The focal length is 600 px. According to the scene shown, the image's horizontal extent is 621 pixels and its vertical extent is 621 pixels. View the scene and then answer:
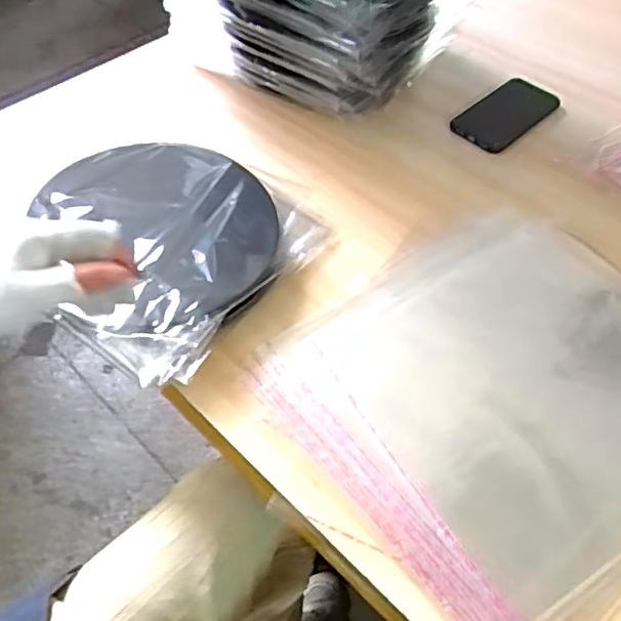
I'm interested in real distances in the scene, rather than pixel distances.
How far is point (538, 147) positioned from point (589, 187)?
8.2 centimetres

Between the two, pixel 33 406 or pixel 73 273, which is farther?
pixel 33 406

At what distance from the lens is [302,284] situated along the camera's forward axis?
1.955ft

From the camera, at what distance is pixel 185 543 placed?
1.761ft

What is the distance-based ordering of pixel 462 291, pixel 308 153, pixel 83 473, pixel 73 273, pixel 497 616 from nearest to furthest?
pixel 73 273 → pixel 497 616 → pixel 462 291 → pixel 308 153 → pixel 83 473

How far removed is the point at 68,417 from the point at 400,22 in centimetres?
112.3

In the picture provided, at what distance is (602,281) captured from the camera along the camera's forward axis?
613 mm

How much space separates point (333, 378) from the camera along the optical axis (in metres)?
0.538

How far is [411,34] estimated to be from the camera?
2.231 ft

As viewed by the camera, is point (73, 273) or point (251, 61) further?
point (251, 61)

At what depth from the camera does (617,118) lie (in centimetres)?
76.4

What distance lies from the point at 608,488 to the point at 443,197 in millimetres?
344

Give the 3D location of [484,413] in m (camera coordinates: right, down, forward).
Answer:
(0.155, 0.092, 0.533)

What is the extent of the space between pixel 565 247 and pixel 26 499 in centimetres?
117.2

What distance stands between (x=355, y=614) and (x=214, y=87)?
81.3 centimetres

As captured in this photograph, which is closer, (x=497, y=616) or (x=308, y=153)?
(x=497, y=616)

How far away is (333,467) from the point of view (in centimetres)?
49.4

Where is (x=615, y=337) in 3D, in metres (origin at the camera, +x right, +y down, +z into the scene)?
(0.298, 0.027, 0.583)

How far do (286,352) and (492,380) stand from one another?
19.2 centimetres

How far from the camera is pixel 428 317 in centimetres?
58.0

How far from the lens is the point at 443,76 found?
79.8 cm

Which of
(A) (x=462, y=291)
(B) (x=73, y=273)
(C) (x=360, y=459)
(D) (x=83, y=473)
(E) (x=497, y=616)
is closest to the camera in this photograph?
(B) (x=73, y=273)

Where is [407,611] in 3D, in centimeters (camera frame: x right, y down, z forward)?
(7.0, 21.8, 43.3)
